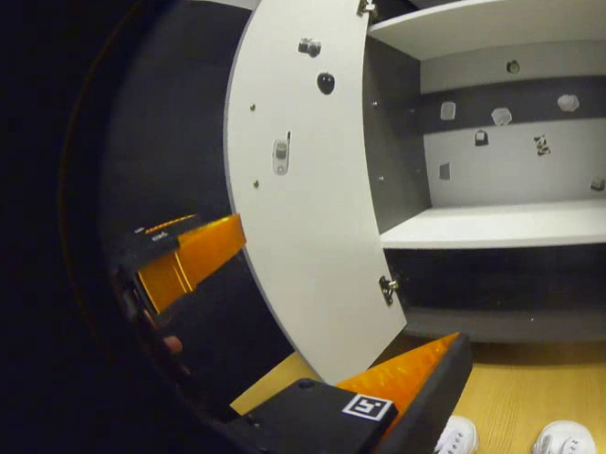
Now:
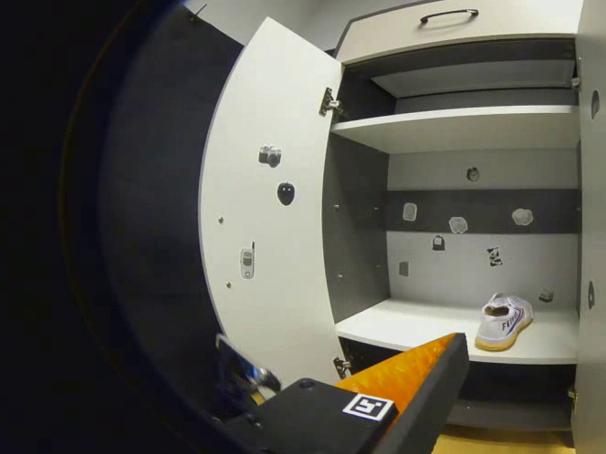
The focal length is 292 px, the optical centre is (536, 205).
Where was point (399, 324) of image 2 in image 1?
[445, 227]
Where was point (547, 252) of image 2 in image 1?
[596, 137]
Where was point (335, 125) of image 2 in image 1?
[371, 25]
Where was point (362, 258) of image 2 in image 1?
[402, 162]
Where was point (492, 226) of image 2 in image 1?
[537, 115]
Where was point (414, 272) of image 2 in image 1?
[456, 173]
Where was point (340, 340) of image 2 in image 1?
[386, 253]
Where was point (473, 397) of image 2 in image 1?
[535, 300]
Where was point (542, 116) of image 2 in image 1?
out of view
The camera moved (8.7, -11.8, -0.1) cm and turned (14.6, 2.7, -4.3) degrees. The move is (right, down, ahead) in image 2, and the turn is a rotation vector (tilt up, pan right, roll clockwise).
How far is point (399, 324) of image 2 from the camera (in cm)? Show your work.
Match in image 1: (445, 227)
Lens distortion: too large to triangulate
Estimated depth ≈ 50.9 cm
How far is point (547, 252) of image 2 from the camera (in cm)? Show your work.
Match in image 1: (596, 137)
Lens distortion: too large to triangulate
Estimated depth ≈ 69.8 cm
